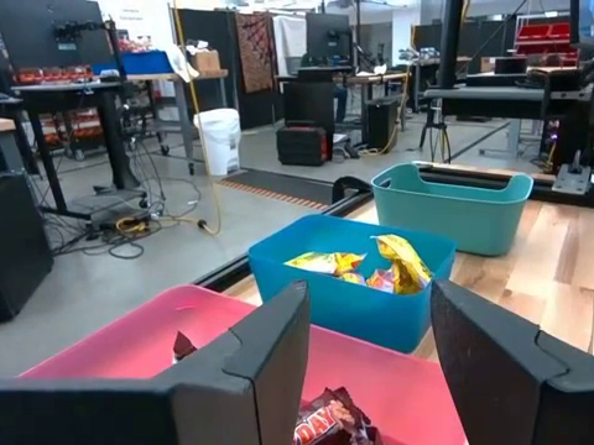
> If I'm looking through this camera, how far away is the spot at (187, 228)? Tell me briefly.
Relative to the camera, the spot at (187, 228) sits at a depth of 2.941 m.
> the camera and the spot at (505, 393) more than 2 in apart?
Yes.
